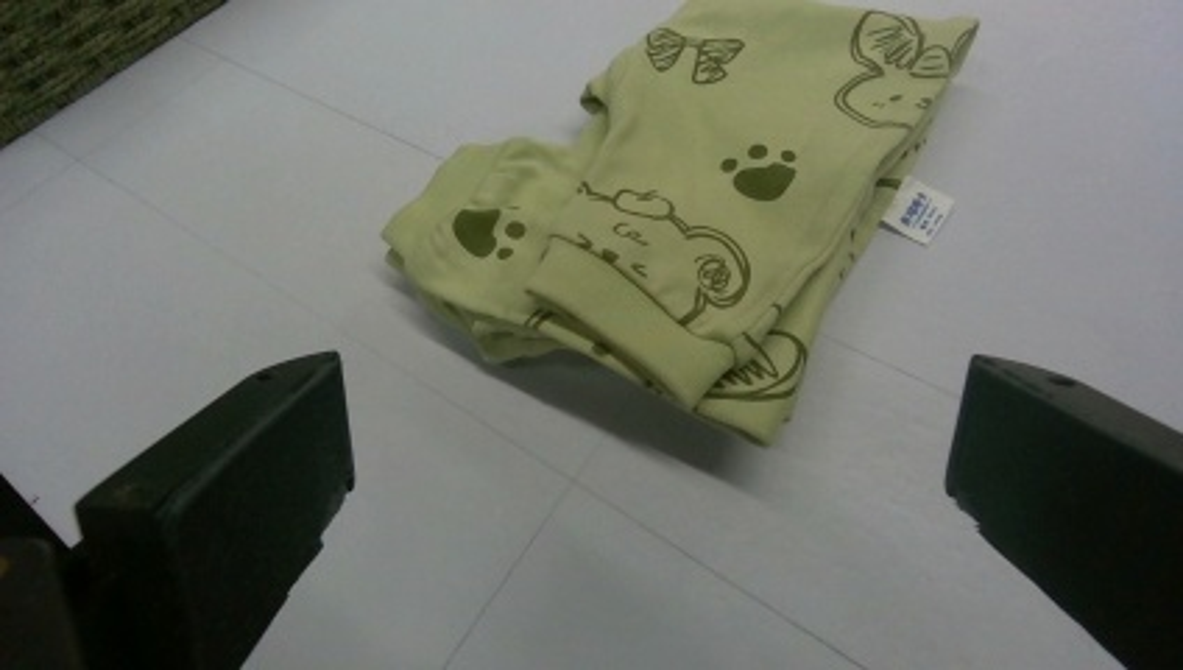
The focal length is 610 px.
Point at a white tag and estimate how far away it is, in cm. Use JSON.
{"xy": [916, 210], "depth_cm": 24.0}
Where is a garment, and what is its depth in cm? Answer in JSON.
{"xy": [696, 210], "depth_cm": 21.8}
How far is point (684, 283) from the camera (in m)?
0.196
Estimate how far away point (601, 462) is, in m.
0.200
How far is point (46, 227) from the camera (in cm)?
27.6
